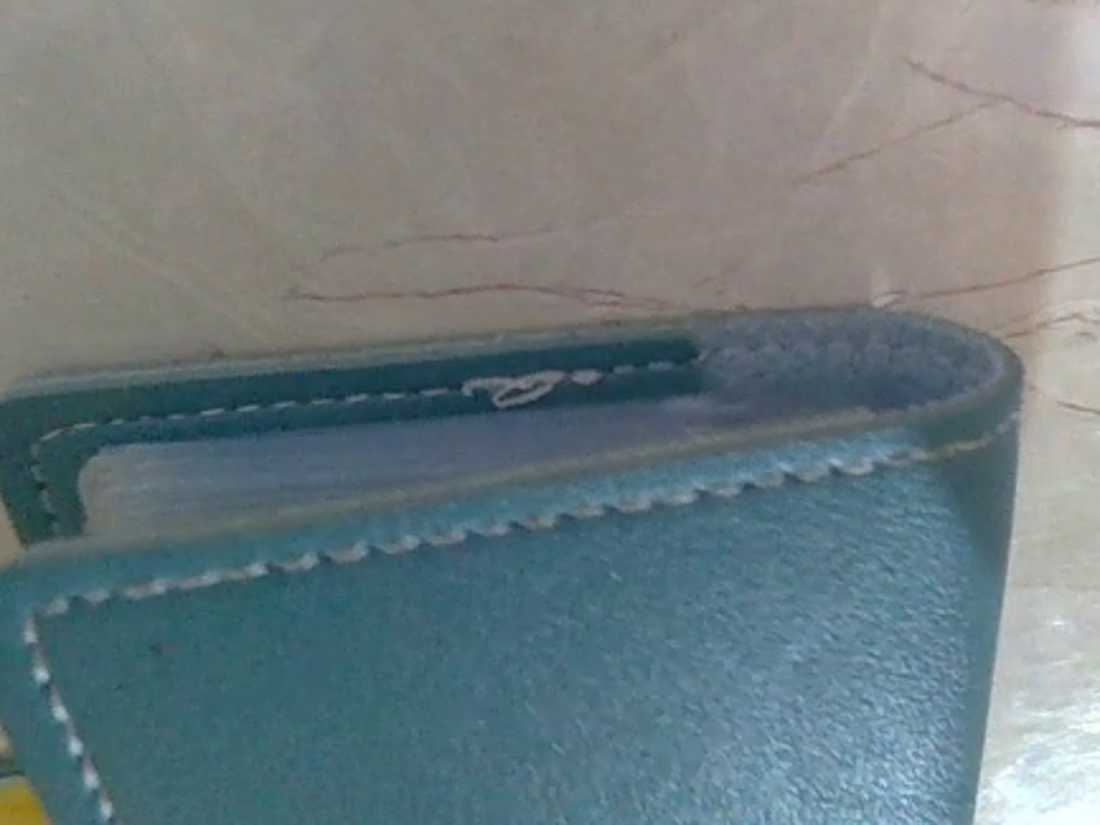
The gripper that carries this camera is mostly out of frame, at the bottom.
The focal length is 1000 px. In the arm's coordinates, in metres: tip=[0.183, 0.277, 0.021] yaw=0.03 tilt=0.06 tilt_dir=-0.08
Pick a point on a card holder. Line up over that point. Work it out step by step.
Card holder: at (580, 714)
Where the gripper would land: (695, 790)
Error right in the picture ≈ -0.009 m
Error up in the picture ≈ 0.022 m
Picture right, in the arm's axes = (cos(yaw), sin(yaw)) = (cos(0.03), sin(0.03)) = (1.000, 0.030)
Picture up, in the arm's axes = (-sin(yaw), cos(yaw)) = (-0.030, 1.000)
Move = error right · picture right + error up · picture up = -0.009 · (1.000, 0.030) + 0.022 · (-0.030, 1.000) = (-0.010, 0.022) m
Target = tip + move = (0.183, 0.277) + (-0.010, 0.022) = (0.173, 0.299) m
Length of the move = √((-0.010)² + 0.022²) = 0.024 m
Already lined up (within 0.02 m)? 0.024 ≥ 0.02, so no
